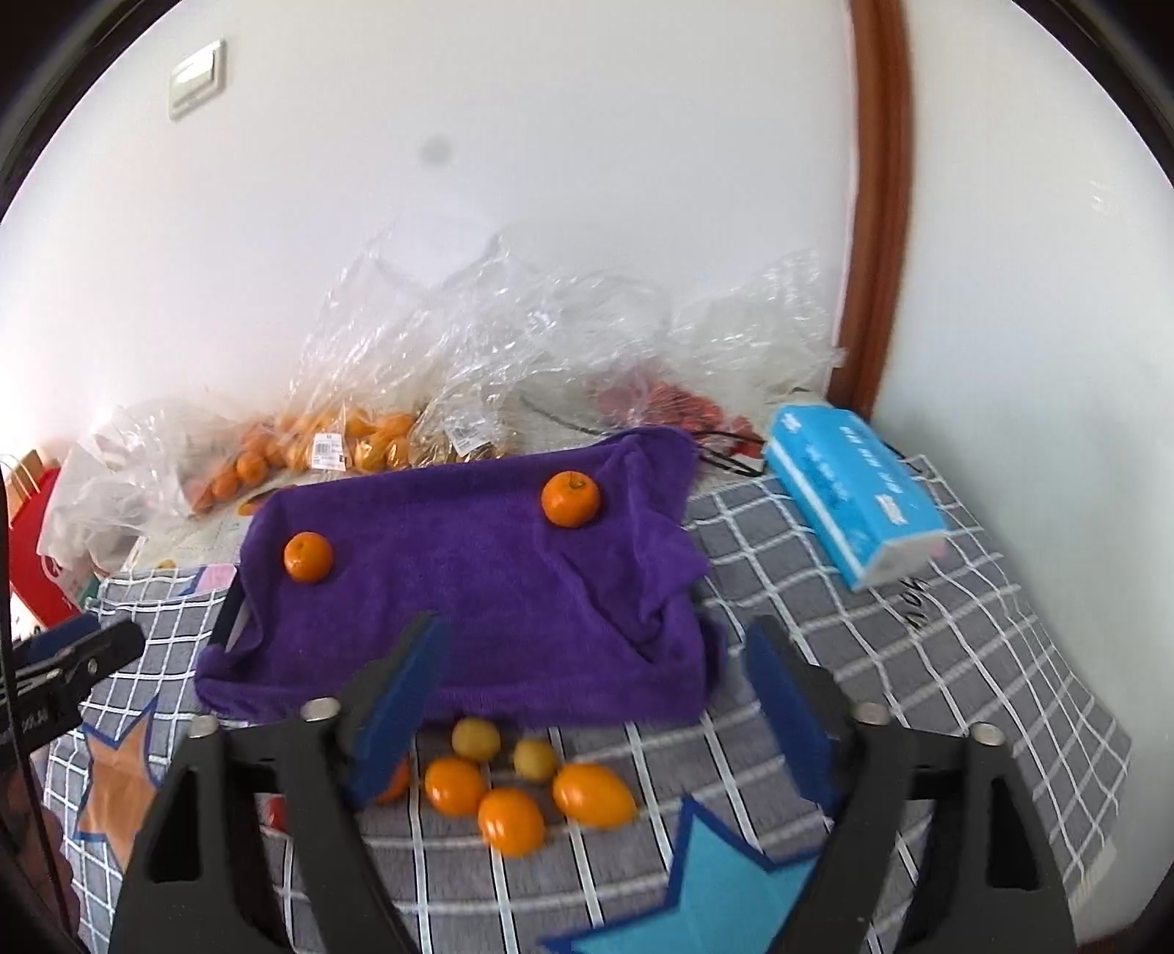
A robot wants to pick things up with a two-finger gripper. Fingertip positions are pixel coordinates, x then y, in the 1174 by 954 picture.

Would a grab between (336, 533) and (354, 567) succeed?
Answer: No

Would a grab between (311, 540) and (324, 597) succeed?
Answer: Yes

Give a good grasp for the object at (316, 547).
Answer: [[292, 609], [335, 529]]

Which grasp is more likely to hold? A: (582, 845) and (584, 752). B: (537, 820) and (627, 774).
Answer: A

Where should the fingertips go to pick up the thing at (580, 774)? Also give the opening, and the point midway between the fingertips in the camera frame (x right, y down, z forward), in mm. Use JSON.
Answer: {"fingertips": [[590, 846], [600, 751]], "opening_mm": 53, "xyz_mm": [0, 150, 192]}

